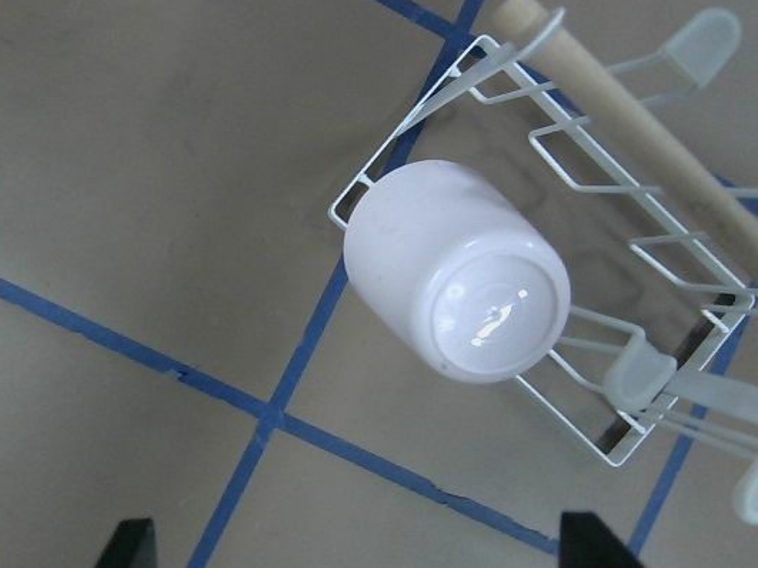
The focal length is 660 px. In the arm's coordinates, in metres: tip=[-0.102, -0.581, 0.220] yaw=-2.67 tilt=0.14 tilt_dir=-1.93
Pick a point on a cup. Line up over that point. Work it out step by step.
Cup: pixel (464, 280)
Where the gripper would land: (287, 396)
Error right in the image ≈ 0.047 m
Error up in the image ≈ 0.062 m
Image right, in the arm's axes = (cos(yaw), sin(yaw)) = (cos(-2.67), sin(-2.67)) = (-0.891, -0.454)
Image up, in the arm's axes = (-sin(yaw), cos(yaw)) = (0.454, -0.891)
Move = error right * image right + error up * image up = 0.047 * (-0.891, -0.454) + 0.062 * (0.454, -0.891) = (-0.014, -0.077) m
Target = tip + move = (-0.102, -0.581) + (-0.014, -0.077) = (-0.116, -0.658) m
Distance to move = sqrt((-0.014)^2 + (-0.077)^2) = 0.078 m
Lined up before moving (within 0.02 m)? 0.078 >= 0.02, so no
